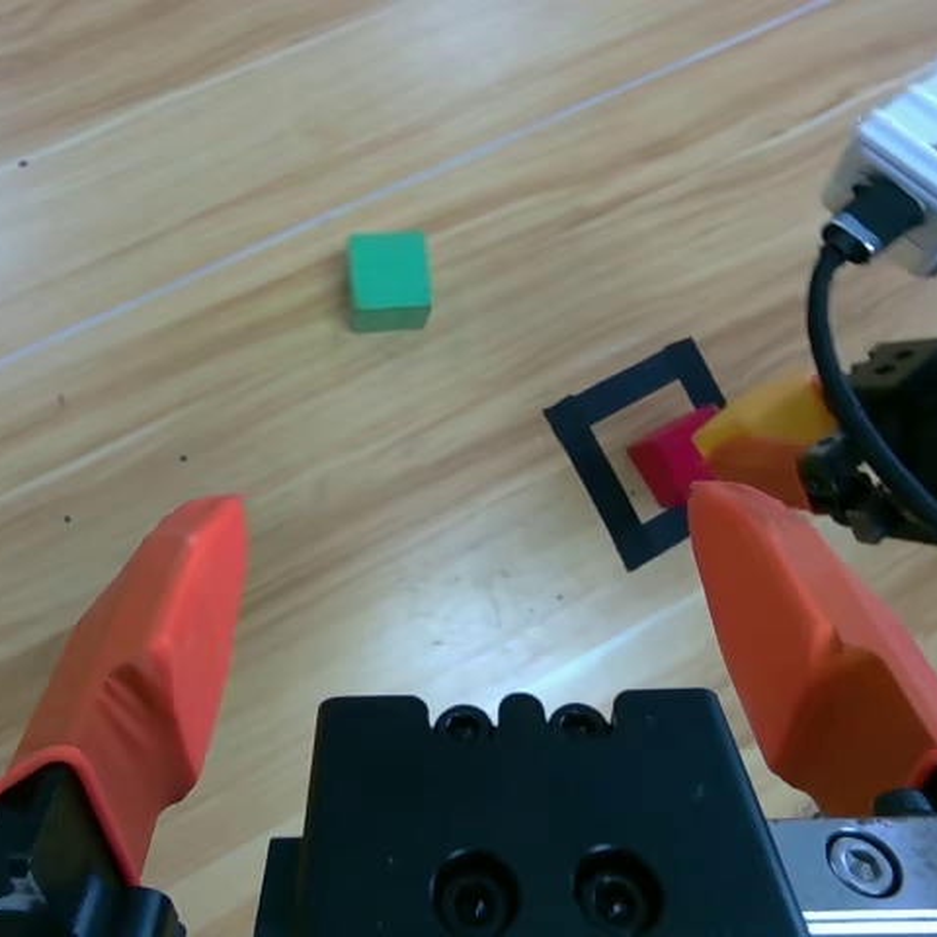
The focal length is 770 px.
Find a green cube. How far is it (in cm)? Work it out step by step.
Location: (387, 280)
Opposite edges: (385, 233), (390, 331)
Apparent span = sqrt((390 - 385)**2 + (331 - 233)**2) = 98 px
True span ~ 5.2 cm
Depth = focal length * true span / apparent span = 770 * 5.2 / 98 = 40.9 cm
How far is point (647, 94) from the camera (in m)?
0.467
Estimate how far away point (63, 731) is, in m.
0.082
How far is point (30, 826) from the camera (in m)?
0.073
